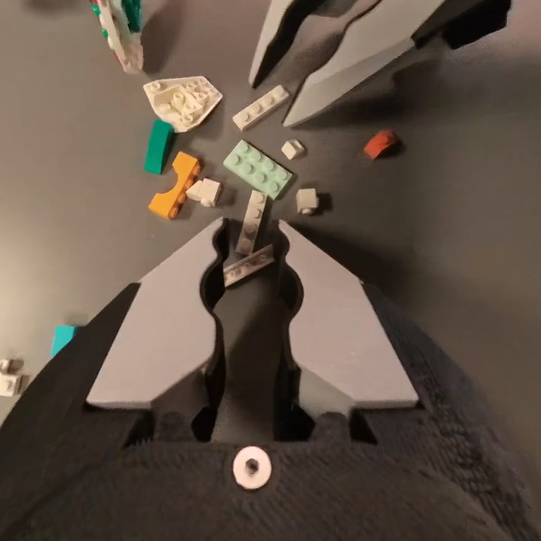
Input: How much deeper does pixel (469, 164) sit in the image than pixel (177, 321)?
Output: around 3.5 inches
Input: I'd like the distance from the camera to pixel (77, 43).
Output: around 6.2 inches
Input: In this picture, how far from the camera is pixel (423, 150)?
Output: around 6.7 inches
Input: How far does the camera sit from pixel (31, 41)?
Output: around 6.1 inches
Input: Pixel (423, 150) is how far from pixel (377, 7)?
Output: around 3.0 inches
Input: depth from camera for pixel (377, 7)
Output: around 4.6 inches
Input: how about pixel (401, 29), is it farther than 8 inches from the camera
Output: no
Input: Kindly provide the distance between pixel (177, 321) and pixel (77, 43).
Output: around 6.9 inches
